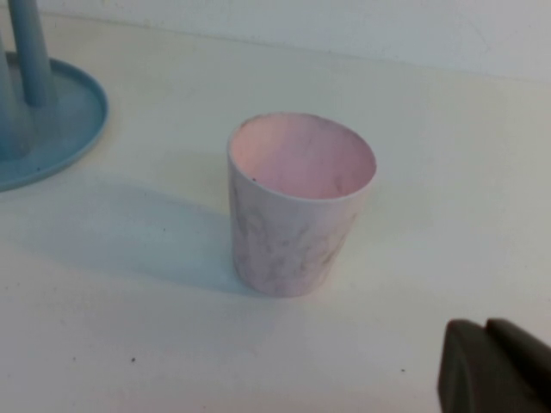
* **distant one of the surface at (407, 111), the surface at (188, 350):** The surface at (407, 111)
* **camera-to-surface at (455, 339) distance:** 10.7cm
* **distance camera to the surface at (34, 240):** 31.2cm
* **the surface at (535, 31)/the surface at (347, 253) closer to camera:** The surface at (347, 253)
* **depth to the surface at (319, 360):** 27.4cm
